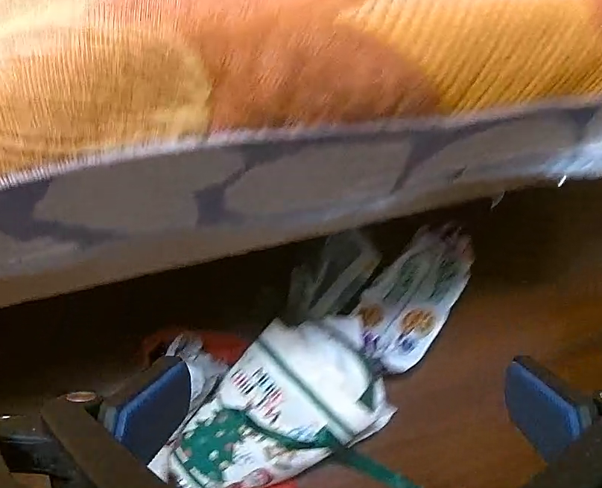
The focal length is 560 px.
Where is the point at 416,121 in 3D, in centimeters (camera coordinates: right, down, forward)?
(5.8, -6.2, 27.5)

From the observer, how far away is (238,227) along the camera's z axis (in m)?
0.344

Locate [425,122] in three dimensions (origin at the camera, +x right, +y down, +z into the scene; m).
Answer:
(0.063, -0.063, 0.277)

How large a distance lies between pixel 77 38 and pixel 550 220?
59.4cm

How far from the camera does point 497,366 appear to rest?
57.9 centimetres

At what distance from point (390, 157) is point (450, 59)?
0.071m

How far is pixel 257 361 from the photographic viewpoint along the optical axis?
510 millimetres

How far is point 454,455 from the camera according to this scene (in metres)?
0.543

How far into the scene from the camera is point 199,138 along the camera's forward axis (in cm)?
24.8

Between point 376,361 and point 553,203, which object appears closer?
point 376,361

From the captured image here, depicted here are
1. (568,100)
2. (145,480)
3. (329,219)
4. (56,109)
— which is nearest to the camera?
(145,480)

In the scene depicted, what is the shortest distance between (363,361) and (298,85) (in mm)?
333

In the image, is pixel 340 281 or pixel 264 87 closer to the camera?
pixel 264 87

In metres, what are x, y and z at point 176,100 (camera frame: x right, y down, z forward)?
(-0.055, -0.062, 0.234)

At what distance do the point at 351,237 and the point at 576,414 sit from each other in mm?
492

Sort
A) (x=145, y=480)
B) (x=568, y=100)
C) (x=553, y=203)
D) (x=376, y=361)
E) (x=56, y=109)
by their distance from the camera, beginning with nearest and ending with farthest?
(x=145, y=480) < (x=56, y=109) < (x=568, y=100) < (x=376, y=361) < (x=553, y=203)

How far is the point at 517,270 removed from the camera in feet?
2.031

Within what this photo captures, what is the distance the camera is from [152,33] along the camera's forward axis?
22.0 cm

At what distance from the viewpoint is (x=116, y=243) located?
12.84 inches

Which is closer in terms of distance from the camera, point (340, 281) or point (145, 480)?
point (145, 480)

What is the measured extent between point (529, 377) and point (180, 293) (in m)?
0.506

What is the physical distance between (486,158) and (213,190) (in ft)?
0.556

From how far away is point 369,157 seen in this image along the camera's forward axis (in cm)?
30.2
